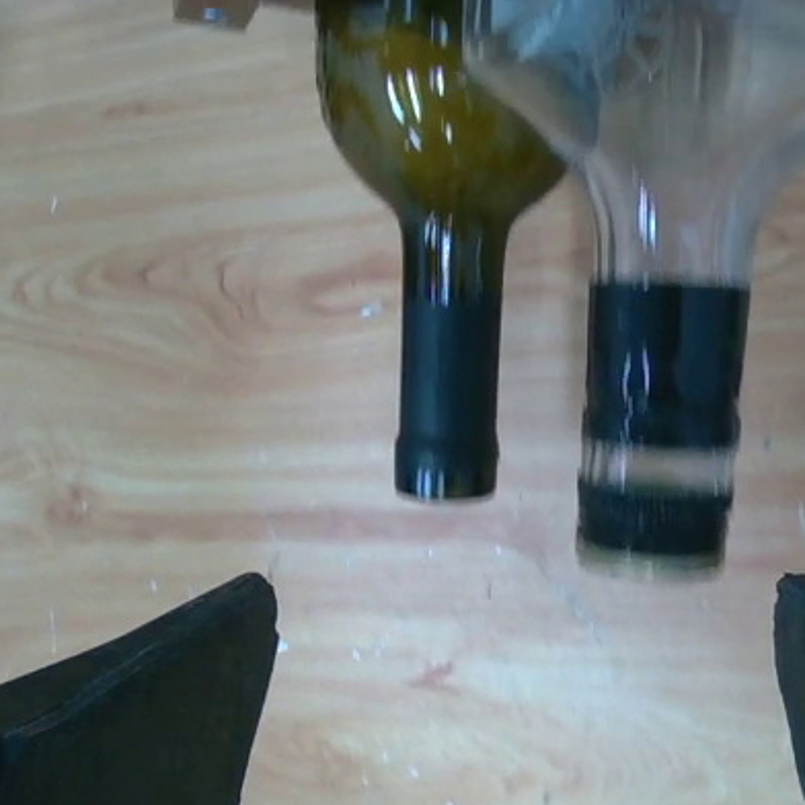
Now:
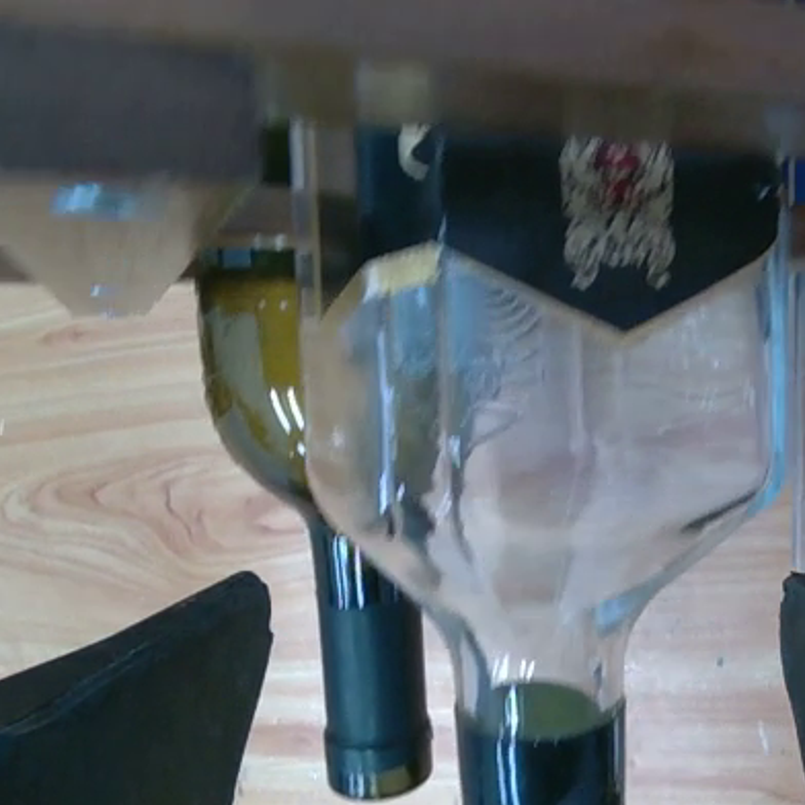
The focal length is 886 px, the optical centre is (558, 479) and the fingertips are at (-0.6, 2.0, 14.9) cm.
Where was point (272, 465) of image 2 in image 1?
[383, 158]
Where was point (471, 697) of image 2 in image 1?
[603, 258]
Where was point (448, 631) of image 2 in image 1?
[600, 187]
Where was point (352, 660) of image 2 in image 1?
[433, 353]
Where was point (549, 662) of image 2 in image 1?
[686, 222]
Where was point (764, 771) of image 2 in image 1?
[798, 555]
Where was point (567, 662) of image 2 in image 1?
[703, 225]
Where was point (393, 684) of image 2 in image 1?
[469, 387]
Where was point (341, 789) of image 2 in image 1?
[409, 491]
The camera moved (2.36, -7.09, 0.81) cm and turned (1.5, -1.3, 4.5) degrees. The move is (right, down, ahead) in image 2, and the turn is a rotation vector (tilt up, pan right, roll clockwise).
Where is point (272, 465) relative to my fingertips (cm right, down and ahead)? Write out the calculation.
In image 1: (383, 158)
Lens distortion: small
Without the rotation = (383, 158) rotated by (-1.5, 1.3, -4.5) degrees = (382, 199)
Parallax in y = 199 - 465 = -266 px
Pixels from centre = 199 - 479 = -280 px
Depth = (focal length * move down - pixels from centre * move ahead) / parallax = (886 * (-7.09) - (-280) * 0.81) / (-266) = (-6281.74 - (-226.8)) / (-266) = -6054.94 / (-266) = 22.8 cm
Right of the camera = (x - centre x) * depth / focal length = (272 - 558) * 22.8 / 886 = -7.4 cm
Down from the camera = (y - centre y) * depth / focal length = (465 - 479) * 22.8 / 886 = -0.4 cm
Offset = (right, down, depth) - fingertips = (-7.4, -0.4, 22.8) - (-0.6, 2.0, 14.9) = (-6.8, -2.4, 7.9) cm
Between the fingers? no
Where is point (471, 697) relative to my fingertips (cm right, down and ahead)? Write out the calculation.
In image 1: (603, 258)
Lens distortion: small
Without the rotation = (603, 258) rotated by (-1.5, 1.3, -4.5) degrees = (606, 279)
Parallax in y = 279 - 697 = -418 px
Pixels from centre = 279 - 479 = -200 px
Depth = (focal length * move down - pixels from centre * move ahead) / parallax = (886 * (-7.09) - (-200) * 0.81) / (-418) = (-6281.74 - (-162)) / (-418) = -6119.74 / (-418) = 14.6 cm
Right of the camera = (x - centre x) * depth / focal length = (471 - 558) * 14.6 / 886 = -1.4 cm
Down from the camera = (y - centre y) * depth / focal length = (697 - 479) * 14.6 / 886 = 3.6 cm
Offset = (right, down, depth) - fingertips = (-1.4, 3.6, 14.6) - (-0.6, 2.0, 14.9) = (-0.8, 1.6, -0.3) cm
Between the fingers? yes
